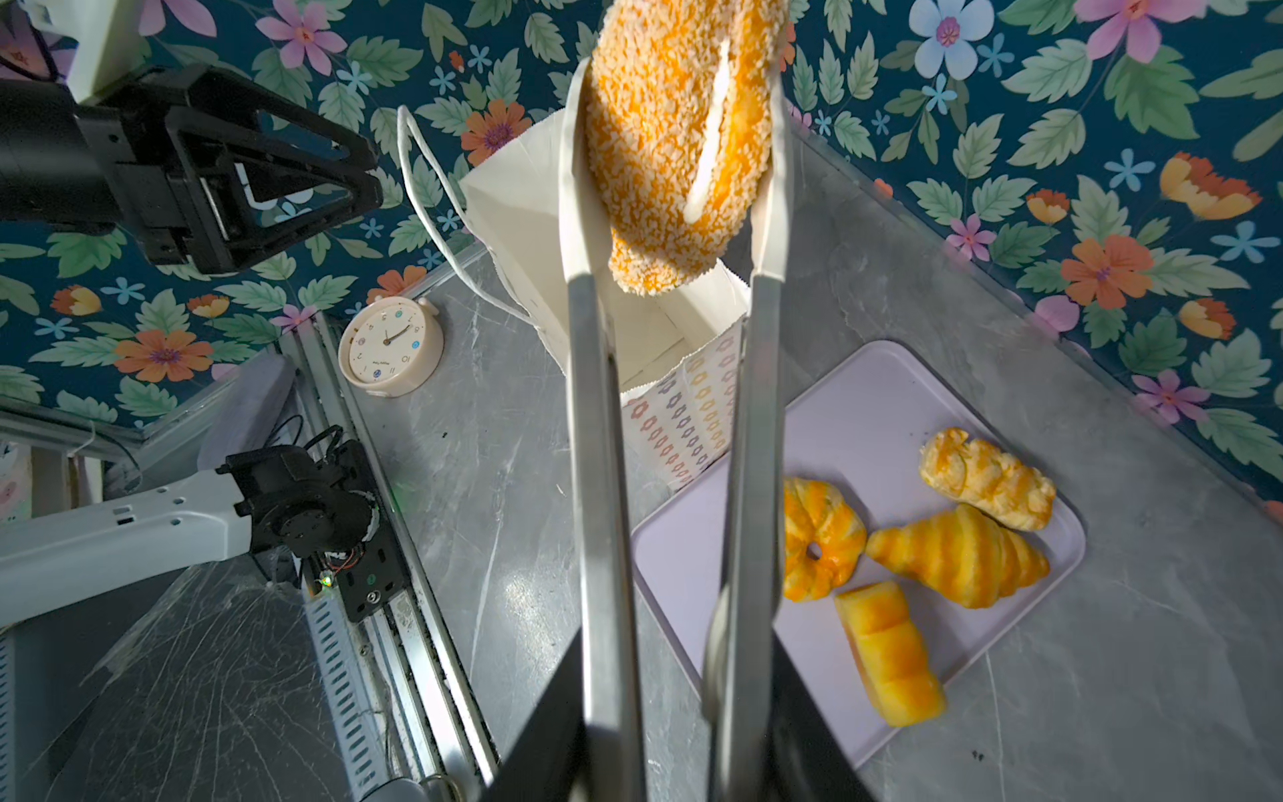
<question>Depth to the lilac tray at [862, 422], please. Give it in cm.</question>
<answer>49.6 cm from the camera.</answer>
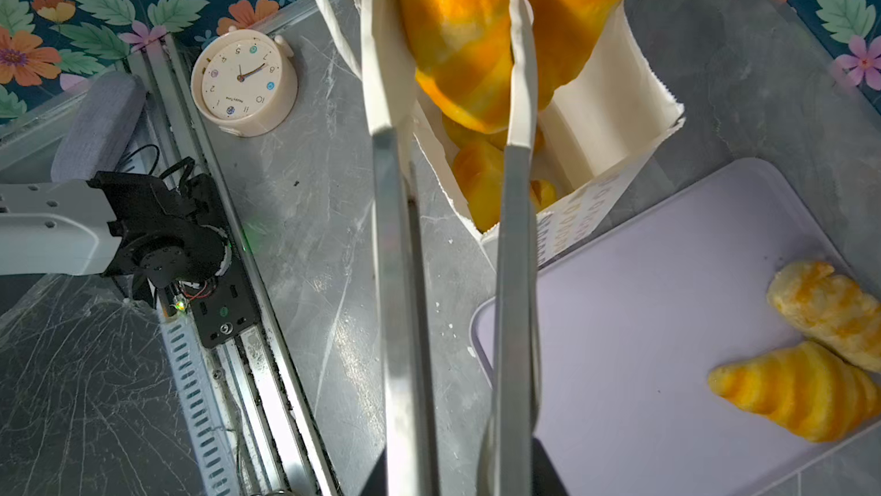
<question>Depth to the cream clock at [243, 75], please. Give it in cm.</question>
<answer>50.2 cm from the camera.</answer>
